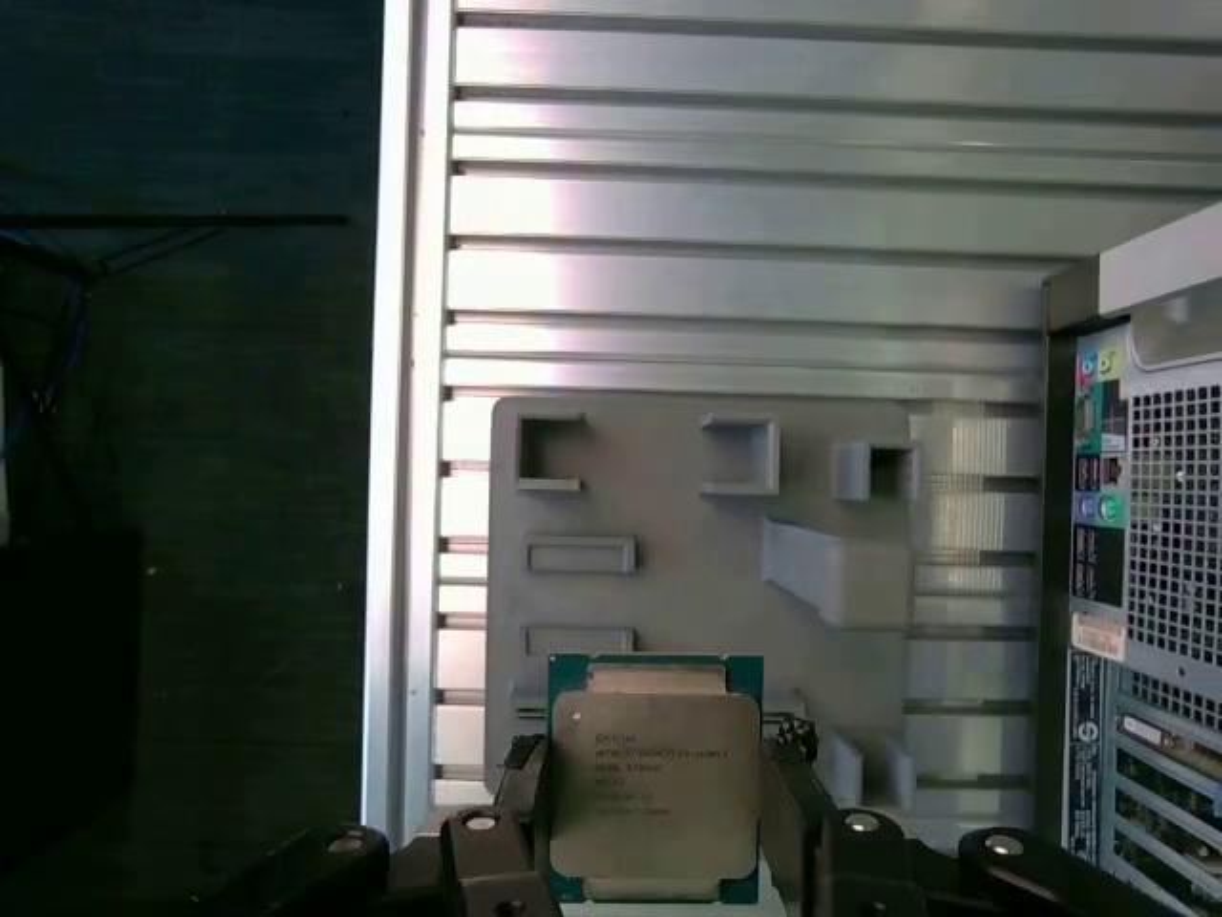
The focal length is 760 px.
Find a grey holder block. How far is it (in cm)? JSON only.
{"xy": [854, 581], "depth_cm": 25.3}
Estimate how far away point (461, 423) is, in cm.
39.8
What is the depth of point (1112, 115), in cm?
40.0
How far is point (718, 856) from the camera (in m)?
0.15
